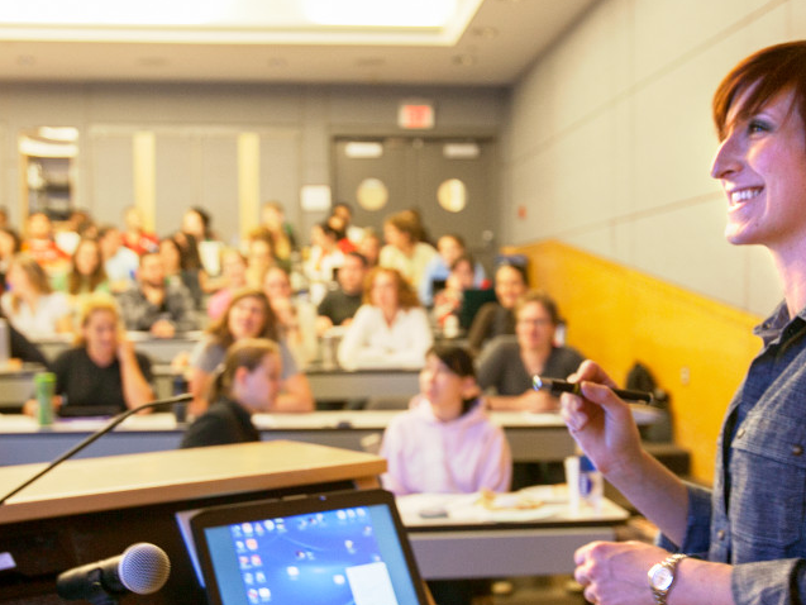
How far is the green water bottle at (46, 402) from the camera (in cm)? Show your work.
Edge pixels: (45, 371), (45, 426)
Actual size ≈ 26.7 cm
Apparent size = 426 − 371 = 55 px
Focal length ≈ 1010 px
Depth = focal length × actual size ÷ apparent size = 1010 × 26.7 ÷ 55 = 490.3 cm
